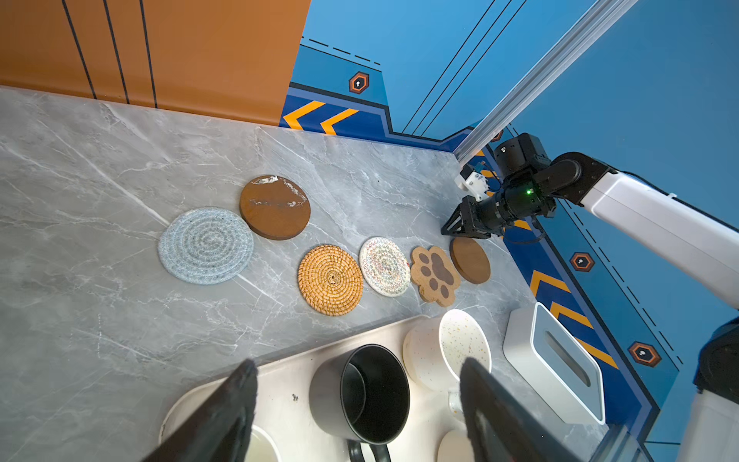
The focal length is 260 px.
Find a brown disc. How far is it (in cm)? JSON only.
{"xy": [273, 204], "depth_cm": 41.0}
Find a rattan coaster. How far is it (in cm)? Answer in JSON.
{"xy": [329, 275], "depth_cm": 40.4}
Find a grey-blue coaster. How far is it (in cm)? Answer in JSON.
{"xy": [206, 243], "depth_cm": 34.1}
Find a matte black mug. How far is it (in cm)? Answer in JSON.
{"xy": [360, 392], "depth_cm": 34.1}
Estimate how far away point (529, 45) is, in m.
0.59
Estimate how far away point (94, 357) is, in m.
0.25
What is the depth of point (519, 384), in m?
0.48
